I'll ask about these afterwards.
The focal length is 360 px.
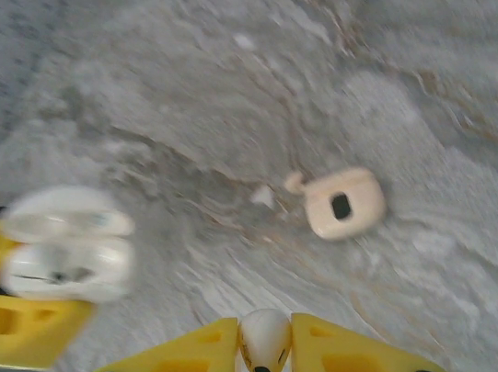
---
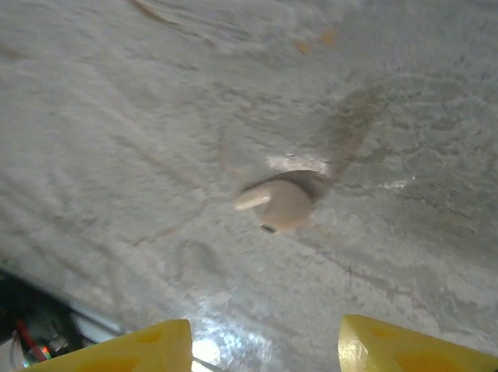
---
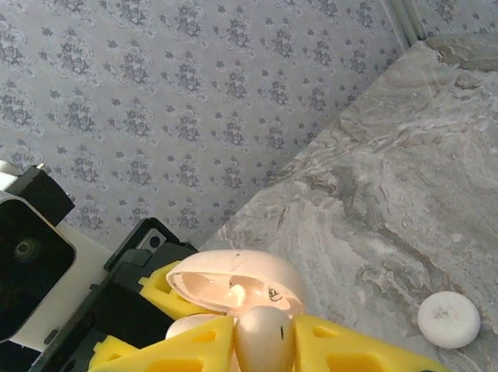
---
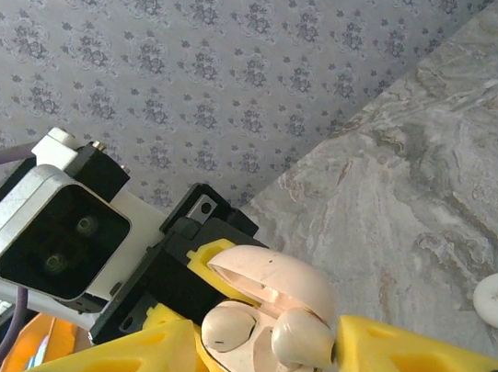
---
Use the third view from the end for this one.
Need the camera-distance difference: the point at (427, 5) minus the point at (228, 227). -2.6 in.
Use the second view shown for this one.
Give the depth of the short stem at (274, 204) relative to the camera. 4.9 in.
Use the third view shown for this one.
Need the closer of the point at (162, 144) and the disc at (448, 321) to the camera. The disc at (448, 321).
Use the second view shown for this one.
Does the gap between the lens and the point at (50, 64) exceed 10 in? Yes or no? No.
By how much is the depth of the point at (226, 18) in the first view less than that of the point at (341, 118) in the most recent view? 11.7 in.
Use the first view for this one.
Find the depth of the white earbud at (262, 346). 3.1 in.
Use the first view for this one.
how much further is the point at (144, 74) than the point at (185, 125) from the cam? 2.9 in.
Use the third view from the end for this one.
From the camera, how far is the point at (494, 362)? 2.4 in.
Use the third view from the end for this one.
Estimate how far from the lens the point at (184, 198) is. 6.0 in.
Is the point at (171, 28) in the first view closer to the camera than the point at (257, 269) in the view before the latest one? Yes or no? No.
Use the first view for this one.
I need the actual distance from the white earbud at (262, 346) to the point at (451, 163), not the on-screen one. 8.2 in.
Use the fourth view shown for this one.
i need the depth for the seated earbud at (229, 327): 4.4 in.
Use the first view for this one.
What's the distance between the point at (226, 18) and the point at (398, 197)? 11.3 in.
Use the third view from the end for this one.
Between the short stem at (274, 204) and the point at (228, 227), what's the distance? 1.2 in.
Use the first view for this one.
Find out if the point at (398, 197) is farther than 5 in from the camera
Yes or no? Yes.
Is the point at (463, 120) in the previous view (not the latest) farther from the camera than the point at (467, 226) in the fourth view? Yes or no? Yes.
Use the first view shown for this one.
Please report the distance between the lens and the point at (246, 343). 3.2 in.
